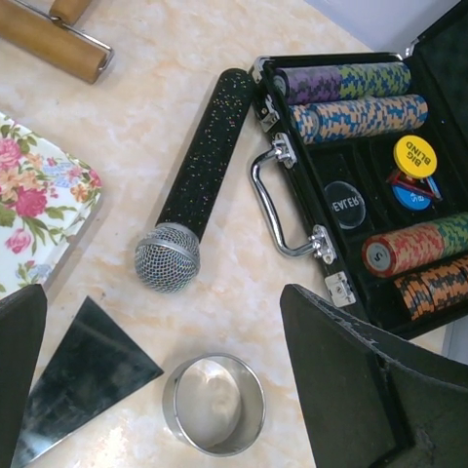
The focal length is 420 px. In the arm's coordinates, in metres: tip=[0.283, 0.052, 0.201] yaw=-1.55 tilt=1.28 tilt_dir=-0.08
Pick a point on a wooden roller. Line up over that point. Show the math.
Wooden roller: pixel (26, 29)
Spot straight below the gripper: (89, 356)
Offset right in the picture ≈ -0.080 m
Offset up in the picture ≈ 0.268 m
Picture right, in the arm's axes = (cos(yaw), sin(yaw)) = (cos(-1.55), sin(-1.55)) = (0.021, -1.000)
Picture up, in the arm's axes = (-sin(yaw), cos(yaw)) = (1.000, 0.021)
Move = offset right * picture right + offset up * picture up = -0.080 * (0.021, -1.000) + 0.268 * (1.000, 0.021) = (0.266, 0.086) m
Goal = tip + move = (0.283, 0.052) + (0.266, 0.086) = (0.549, 0.138) m
Length of the move = sqrt(0.266^2 + 0.086^2) = 0.280 m
Already lined up (within 0.02 m)? 0.280 >= 0.02, so no
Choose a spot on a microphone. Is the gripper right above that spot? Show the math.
Microphone: pixel (167, 253)
Spot straight below the gripper: (89, 356)
Offset right in the picture ≈ 0.043 m
Offset up in the picture ≈ 0.069 m
Picture right, in the arm's axes = (cos(yaw), sin(yaw)) = (cos(-1.55), sin(-1.55)) = (0.021, -1.000)
Picture up, in the arm's axes = (-sin(yaw), cos(yaw)) = (1.000, 0.021)
Move = offset right * picture right + offset up * picture up = 0.043 * (0.021, -1.000) + 0.069 * (1.000, 0.021) = (0.070, -0.042) m
Goal = tip + move = (0.283, 0.052) + (0.070, -0.042) = (0.353, 0.010) m
Length of the move = sqrt(0.070^2 + (-0.042)^2) = 0.082 m
Lined up (within 0.02 m)? 0.082 >= 0.02, so no
